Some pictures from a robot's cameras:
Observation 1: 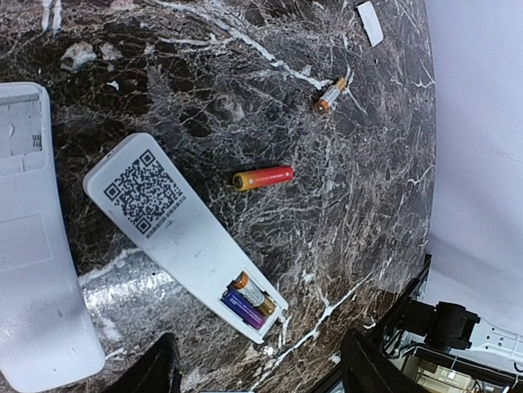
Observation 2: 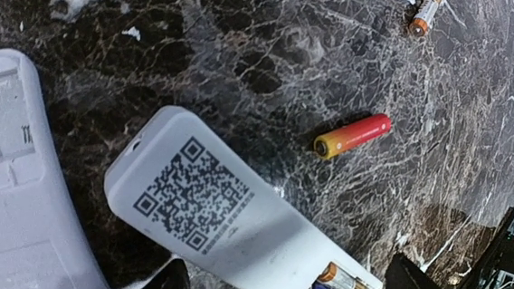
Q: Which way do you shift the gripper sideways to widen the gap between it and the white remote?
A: right
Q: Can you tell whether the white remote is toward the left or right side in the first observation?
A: left
